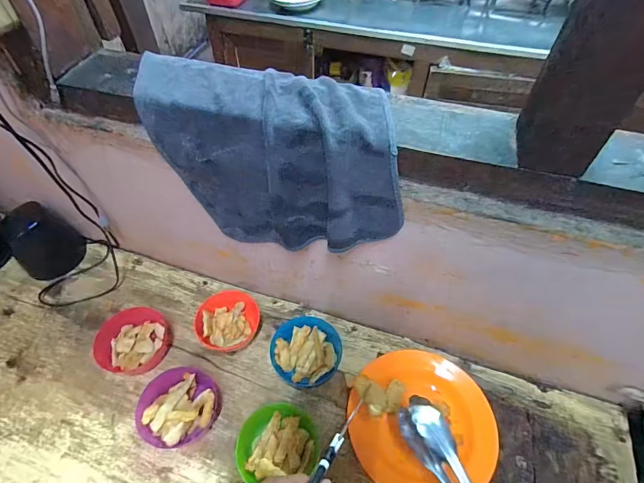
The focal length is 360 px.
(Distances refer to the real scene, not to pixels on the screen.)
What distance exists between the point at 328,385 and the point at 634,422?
462 millimetres

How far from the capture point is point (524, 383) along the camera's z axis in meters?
0.60

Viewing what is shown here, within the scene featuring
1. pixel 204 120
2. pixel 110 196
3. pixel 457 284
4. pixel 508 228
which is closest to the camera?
pixel 508 228

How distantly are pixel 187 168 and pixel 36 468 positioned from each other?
0.49 meters

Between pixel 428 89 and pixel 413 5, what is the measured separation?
441 millimetres

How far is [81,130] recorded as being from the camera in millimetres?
496

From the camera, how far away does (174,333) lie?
0.65m

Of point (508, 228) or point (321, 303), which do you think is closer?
point (508, 228)

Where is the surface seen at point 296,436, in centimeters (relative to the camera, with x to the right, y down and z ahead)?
(-3.7, 28.2, 51.7)

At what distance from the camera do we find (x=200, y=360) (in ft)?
2.06

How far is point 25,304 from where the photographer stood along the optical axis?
675 millimetres

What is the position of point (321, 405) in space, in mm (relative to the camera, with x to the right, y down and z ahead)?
(-1, 261, 569)

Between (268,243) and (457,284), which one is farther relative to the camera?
(268,243)

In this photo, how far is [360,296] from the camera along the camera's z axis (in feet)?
1.99

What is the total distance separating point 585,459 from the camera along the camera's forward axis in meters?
0.53

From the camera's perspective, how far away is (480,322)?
0.55 m

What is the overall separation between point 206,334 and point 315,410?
22.3 centimetres

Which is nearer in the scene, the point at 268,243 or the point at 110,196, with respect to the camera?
the point at 268,243

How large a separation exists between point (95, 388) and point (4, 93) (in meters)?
0.46

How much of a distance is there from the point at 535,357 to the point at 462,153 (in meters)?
0.39

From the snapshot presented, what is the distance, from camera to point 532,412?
573mm

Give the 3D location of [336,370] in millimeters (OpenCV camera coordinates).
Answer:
(24, 218, 609)

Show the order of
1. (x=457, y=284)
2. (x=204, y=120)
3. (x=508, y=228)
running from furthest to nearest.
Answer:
(x=457, y=284) → (x=204, y=120) → (x=508, y=228)
